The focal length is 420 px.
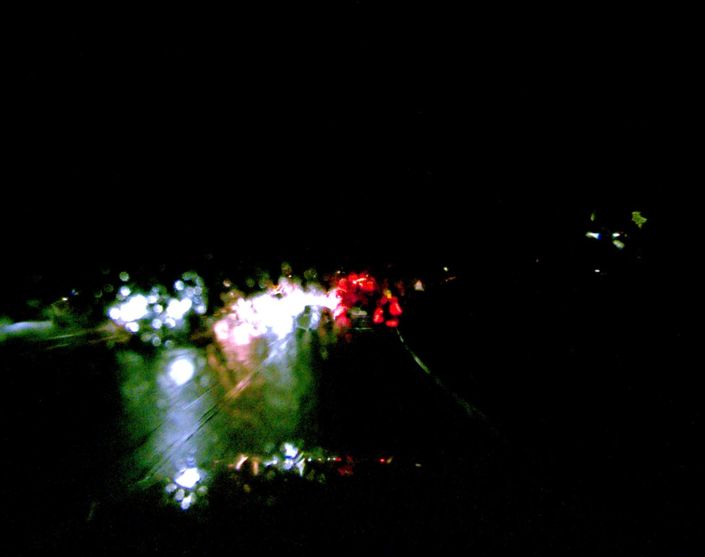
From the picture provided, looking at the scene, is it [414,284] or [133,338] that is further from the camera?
[414,284]

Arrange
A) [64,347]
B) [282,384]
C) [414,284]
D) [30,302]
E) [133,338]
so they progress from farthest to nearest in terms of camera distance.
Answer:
[30,302] → [414,284] → [133,338] → [64,347] → [282,384]

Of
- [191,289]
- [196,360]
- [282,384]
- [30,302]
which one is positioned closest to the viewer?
[282,384]

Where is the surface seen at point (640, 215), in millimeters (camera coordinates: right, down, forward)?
(7716, -1647, 11669)

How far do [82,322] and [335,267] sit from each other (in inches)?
325

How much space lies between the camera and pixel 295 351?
1116cm

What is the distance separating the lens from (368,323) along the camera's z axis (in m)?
13.8

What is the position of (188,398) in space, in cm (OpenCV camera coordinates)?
(-250, 179, 610)

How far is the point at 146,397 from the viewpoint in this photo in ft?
19.9

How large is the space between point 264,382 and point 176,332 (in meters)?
8.08

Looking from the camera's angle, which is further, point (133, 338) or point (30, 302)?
point (30, 302)

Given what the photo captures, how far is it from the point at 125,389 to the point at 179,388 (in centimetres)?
80

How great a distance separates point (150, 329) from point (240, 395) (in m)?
8.69

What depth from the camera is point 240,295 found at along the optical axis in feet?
81.0

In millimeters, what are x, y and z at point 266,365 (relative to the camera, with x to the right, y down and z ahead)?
(-1858, 1838, 8734)

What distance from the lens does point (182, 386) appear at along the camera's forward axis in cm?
682

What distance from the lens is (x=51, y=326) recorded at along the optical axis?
11.2 meters

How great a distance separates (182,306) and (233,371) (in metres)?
6.96

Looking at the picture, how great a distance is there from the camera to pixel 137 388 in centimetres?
653

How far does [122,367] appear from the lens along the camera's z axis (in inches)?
337

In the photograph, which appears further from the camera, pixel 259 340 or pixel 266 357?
pixel 259 340

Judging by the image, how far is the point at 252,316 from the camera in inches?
978

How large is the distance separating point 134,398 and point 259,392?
1834 mm
